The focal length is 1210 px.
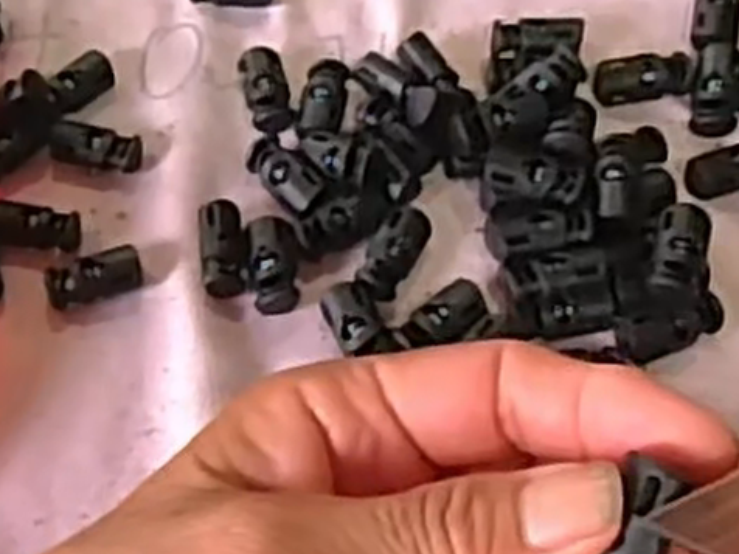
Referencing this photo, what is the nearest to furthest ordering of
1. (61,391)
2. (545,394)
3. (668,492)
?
1. (668,492)
2. (545,394)
3. (61,391)

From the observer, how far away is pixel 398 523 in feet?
0.663

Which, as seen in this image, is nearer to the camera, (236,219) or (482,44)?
(236,219)

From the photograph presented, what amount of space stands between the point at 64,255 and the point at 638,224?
0.534 feet

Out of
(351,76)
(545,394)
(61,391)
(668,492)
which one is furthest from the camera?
(351,76)

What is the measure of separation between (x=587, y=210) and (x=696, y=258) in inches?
1.22

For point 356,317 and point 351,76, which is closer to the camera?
point 356,317

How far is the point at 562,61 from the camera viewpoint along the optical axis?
1.200ft

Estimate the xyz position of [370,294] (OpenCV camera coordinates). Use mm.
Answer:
(0, 5, 334)

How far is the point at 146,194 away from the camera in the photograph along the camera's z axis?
1.170 ft

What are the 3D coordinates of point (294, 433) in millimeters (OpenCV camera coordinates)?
(-14, 29, 226)

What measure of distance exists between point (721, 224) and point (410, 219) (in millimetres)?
88

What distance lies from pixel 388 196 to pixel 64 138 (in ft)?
0.323

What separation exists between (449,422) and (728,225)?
15.9 centimetres

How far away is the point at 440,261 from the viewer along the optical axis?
0.350 meters

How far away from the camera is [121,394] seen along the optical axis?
0.325 metres

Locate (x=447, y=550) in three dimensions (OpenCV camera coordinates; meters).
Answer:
(0.013, 0.045, 0.200)

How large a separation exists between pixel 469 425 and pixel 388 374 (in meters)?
0.018

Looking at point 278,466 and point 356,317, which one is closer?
point 278,466

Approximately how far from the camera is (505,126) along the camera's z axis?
1.155ft

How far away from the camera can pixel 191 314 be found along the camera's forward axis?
1.099ft

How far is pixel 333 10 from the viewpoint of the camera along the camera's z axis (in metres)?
0.392

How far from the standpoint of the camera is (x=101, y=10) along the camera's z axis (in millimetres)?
388
